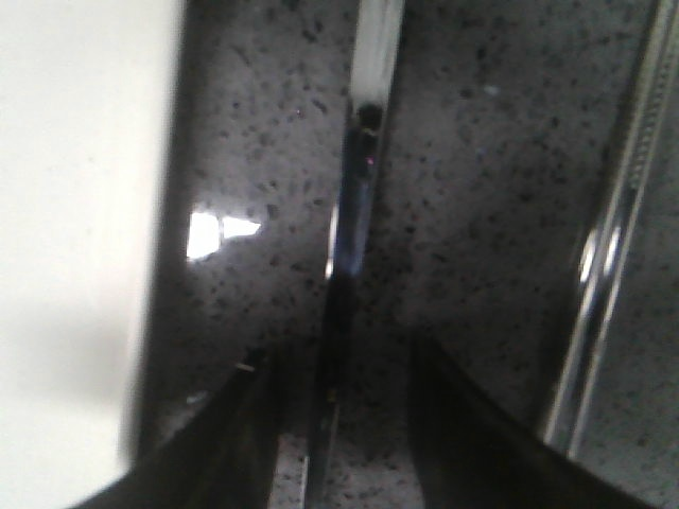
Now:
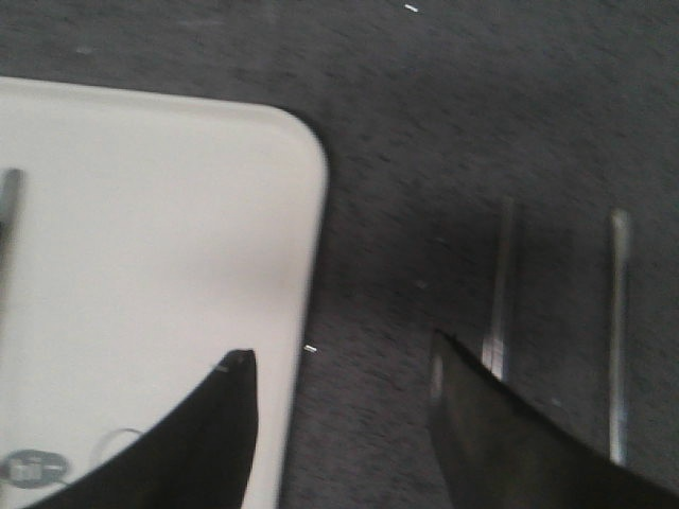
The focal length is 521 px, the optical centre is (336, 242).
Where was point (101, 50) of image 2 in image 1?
out of view
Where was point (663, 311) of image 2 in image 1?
out of view
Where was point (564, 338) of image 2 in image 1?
out of view
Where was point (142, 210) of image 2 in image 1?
out of view
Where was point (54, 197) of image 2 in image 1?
out of view
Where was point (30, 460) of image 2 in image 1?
out of view
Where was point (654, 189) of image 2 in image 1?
out of view
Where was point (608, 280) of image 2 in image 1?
out of view
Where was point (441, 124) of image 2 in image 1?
out of view
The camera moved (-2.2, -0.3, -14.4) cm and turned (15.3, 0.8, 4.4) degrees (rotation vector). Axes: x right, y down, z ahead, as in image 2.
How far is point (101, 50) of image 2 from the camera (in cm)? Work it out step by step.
Same point in image 1: out of view, so can't triangulate
Estimated depth: about 25.2 cm
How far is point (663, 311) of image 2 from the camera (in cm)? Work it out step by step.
Same point in image 1: out of view, so can't triangulate
Estimated depth: about 26.6 cm
